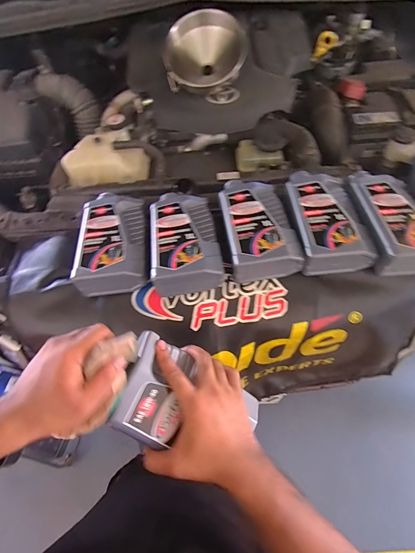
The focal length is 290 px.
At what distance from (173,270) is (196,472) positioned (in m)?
0.28

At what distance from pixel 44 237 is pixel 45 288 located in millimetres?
135

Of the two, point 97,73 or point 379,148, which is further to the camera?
point 97,73

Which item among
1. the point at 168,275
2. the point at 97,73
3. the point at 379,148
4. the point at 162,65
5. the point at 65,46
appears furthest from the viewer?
the point at 97,73

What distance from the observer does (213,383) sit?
34.8 centimetres

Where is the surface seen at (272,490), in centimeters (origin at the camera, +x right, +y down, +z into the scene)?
(6.7, 22.0, 29.8)

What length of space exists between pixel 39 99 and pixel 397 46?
1.08m

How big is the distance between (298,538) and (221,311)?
0.31m

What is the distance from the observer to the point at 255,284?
523 millimetres

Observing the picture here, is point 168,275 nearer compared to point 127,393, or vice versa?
point 127,393

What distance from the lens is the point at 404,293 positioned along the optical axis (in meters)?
0.52

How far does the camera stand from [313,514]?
0.30 metres

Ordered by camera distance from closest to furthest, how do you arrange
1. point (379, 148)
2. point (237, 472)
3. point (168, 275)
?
point (237, 472) < point (168, 275) < point (379, 148)

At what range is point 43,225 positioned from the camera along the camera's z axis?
0.64 meters

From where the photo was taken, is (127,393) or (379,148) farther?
(379,148)

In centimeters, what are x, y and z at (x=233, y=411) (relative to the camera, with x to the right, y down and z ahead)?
(3.0, 15.8, 34.1)

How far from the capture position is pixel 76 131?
35.00 inches

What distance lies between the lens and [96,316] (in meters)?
0.56

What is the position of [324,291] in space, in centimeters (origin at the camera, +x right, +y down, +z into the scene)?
(20.6, 2.6, 51.4)

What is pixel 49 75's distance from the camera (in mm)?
821

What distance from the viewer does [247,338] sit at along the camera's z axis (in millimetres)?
528

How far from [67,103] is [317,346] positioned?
92.0cm

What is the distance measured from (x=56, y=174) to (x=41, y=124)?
150mm
